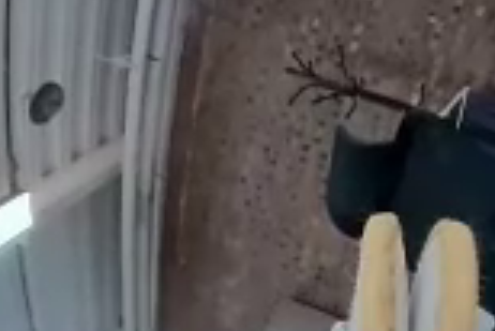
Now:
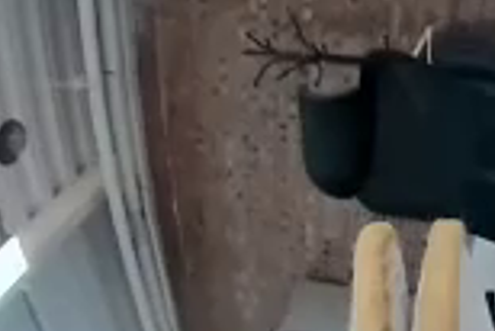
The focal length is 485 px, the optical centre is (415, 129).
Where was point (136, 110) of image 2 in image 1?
[169, 99]
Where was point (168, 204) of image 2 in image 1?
[177, 194]
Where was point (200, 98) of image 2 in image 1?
[233, 101]
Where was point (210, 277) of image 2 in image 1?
[200, 274]
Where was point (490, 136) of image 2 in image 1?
out of view
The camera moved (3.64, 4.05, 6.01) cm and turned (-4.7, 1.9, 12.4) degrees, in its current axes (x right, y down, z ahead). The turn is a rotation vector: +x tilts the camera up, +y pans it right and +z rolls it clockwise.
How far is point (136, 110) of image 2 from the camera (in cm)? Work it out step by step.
In image 1: (169, 99)
Lens distortion: too large to triangulate
Depth by eye: about 268.4 cm
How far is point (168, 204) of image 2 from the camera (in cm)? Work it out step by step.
In image 1: (177, 194)
Lens distortion: too large to triangulate
Depth by eye: about 306.9 cm
